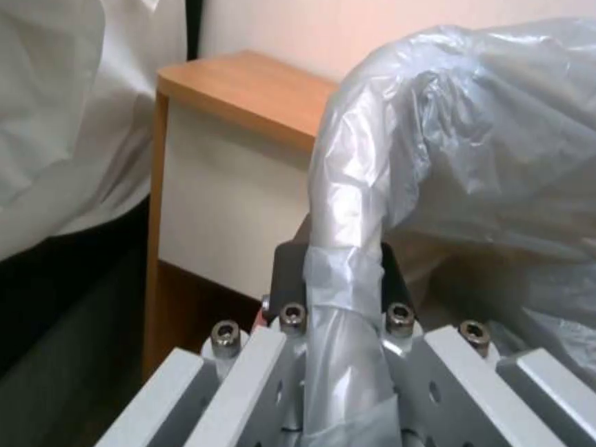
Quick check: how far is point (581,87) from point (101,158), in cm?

approx 41.5 centimetres

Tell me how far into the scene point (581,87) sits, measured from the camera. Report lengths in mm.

126 millimetres, roughly.

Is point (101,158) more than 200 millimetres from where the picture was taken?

yes

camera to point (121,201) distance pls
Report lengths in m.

Roughly 0.433 metres.

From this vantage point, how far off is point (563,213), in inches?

Roughly 5.9 inches from the viewpoint.

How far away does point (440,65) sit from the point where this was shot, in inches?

I'd say 5.1 inches.

